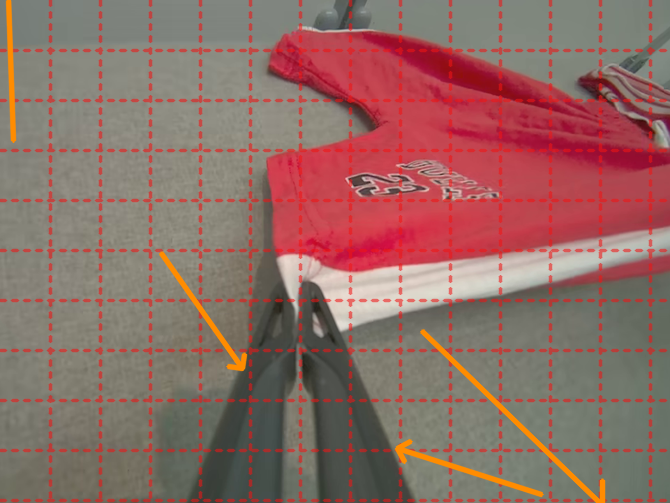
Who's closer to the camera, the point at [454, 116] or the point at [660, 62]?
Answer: point at [454, 116]
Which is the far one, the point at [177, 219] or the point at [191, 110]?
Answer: point at [191, 110]
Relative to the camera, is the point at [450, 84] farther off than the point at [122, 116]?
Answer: yes
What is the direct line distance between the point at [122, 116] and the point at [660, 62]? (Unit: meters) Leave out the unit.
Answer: 1.417
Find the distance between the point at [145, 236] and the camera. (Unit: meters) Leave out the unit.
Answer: 0.181
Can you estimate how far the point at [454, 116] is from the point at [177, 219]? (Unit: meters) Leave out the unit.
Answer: 0.232
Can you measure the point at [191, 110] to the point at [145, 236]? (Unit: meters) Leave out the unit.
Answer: 0.107
